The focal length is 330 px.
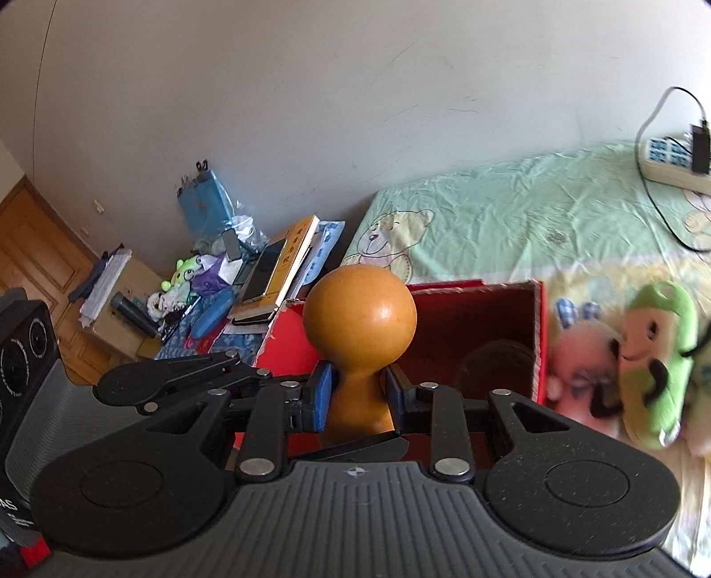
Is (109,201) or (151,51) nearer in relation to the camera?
(151,51)

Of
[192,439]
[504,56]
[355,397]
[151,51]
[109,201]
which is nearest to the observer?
[192,439]

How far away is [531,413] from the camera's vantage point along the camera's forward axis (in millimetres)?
74

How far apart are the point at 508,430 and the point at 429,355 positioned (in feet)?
1.030

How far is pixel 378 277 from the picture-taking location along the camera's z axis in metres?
0.131

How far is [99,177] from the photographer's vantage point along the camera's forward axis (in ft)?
3.632

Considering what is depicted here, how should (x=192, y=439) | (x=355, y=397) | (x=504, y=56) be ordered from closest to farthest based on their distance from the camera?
(x=192, y=439), (x=355, y=397), (x=504, y=56)

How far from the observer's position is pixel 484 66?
1.438 feet

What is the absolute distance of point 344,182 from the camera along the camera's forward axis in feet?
2.497

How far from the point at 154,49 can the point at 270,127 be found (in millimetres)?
414

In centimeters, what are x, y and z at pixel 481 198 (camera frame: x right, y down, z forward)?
(21.8, -15.7, 53.4)

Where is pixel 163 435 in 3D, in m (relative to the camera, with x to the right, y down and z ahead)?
(-0.043, 0.033, 0.060)

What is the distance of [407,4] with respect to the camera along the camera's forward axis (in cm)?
38.8

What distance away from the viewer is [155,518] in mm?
37

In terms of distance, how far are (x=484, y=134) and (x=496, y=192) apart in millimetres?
123

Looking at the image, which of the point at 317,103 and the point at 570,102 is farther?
the point at 317,103

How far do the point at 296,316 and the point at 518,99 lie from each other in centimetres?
51.3

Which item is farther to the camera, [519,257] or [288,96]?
[288,96]

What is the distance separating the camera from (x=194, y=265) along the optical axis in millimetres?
999

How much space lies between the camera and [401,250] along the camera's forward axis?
0.554 meters

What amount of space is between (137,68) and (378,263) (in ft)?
2.821

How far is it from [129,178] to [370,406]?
4.482 feet

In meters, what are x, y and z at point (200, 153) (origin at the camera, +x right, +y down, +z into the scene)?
(-0.446, -0.388, 0.824)
